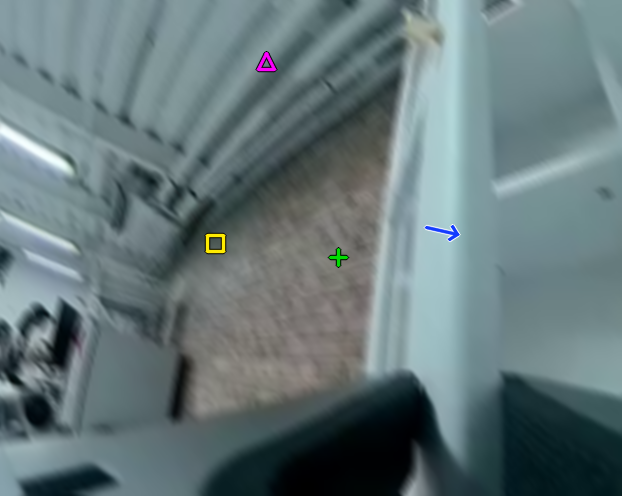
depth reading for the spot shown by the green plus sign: 1.1 meters
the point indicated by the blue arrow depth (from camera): 0.1 meters
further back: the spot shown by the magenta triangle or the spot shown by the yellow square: the spot shown by the yellow square
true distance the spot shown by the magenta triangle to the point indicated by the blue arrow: 1.5 meters
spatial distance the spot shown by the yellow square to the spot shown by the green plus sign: 1.7 meters
